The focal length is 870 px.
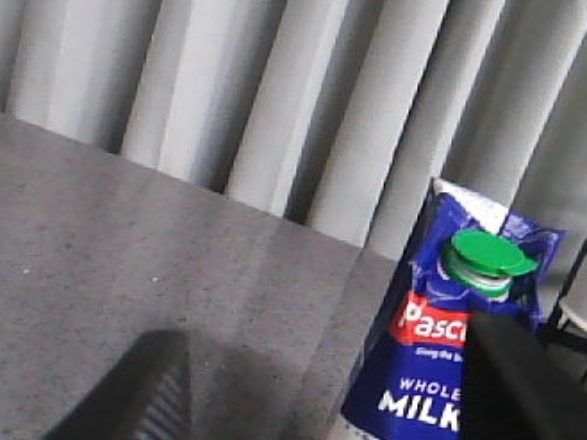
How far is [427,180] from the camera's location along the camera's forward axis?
790 millimetres

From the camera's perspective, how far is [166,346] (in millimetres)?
113

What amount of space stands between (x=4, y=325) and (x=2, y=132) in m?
0.31

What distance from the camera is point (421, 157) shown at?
783mm

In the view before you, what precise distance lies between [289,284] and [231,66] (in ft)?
0.76

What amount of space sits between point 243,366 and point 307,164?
0.987ft

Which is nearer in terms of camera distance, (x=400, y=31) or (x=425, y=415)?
(x=425, y=415)

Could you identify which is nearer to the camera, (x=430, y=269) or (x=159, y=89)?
(x=430, y=269)

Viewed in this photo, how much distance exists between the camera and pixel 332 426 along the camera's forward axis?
37.7 cm

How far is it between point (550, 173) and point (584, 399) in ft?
2.42

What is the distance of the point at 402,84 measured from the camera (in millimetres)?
761

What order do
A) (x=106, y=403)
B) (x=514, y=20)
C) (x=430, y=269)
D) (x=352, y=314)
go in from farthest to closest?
(x=514, y=20) > (x=352, y=314) > (x=430, y=269) > (x=106, y=403)

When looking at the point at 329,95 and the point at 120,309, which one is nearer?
the point at 120,309

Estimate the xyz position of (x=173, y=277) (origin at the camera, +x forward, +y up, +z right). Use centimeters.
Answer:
(66.1, -4.2, -8.9)

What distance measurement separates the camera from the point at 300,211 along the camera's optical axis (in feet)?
2.81

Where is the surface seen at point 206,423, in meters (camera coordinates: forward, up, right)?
(0.519, -0.117, -0.050)

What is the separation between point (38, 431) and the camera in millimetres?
471

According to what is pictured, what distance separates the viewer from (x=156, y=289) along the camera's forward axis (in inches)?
25.08

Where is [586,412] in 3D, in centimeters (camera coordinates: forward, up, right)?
(9.1, -2.0, 3.0)

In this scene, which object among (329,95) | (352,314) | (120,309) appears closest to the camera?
(120,309)

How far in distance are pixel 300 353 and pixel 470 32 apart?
0.31 meters

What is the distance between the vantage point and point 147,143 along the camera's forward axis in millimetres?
828

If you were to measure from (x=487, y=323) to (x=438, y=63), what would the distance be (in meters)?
0.67
